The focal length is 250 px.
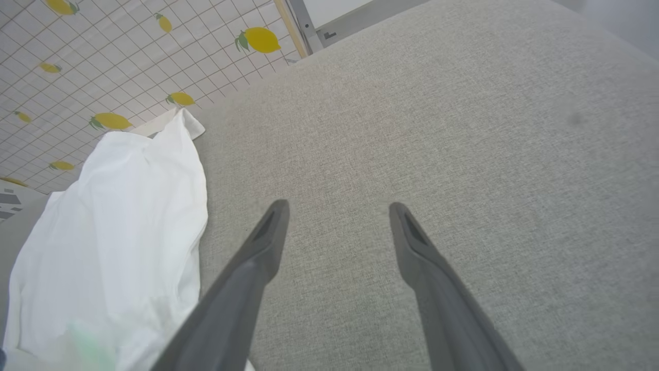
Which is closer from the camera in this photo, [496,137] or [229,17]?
[496,137]

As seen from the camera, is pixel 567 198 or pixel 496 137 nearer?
pixel 567 198

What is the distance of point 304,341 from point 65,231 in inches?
12.99

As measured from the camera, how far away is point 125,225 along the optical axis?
24.9cm

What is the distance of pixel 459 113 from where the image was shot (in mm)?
209

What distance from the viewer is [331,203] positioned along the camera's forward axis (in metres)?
0.201

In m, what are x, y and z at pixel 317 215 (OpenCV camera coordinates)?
(-0.010, 0.024, 0.200)

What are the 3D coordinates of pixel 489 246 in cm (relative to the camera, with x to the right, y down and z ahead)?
(9.9, 3.8, 15.7)

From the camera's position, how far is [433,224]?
0.563 ft

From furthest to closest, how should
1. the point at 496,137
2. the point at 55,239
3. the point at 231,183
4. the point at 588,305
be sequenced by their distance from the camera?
the point at 55,239, the point at 231,183, the point at 496,137, the point at 588,305

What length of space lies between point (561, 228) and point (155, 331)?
29.1 centimetres

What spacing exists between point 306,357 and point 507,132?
213 mm

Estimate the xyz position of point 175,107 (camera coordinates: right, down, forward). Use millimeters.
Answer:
(-508, -254, 822)

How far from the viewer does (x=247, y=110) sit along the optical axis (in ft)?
1.016

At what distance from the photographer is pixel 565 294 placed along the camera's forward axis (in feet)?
0.446

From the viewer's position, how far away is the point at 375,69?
0.879ft

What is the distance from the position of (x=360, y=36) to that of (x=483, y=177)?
242mm

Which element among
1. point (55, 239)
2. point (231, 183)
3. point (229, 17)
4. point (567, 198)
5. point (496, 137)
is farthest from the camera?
point (229, 17)

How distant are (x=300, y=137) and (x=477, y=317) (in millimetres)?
214

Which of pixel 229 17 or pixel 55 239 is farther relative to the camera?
pixel 229 17

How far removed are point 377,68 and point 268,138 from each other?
0.137 meters

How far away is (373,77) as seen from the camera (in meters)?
0.262

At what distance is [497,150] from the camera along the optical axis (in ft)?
0.607
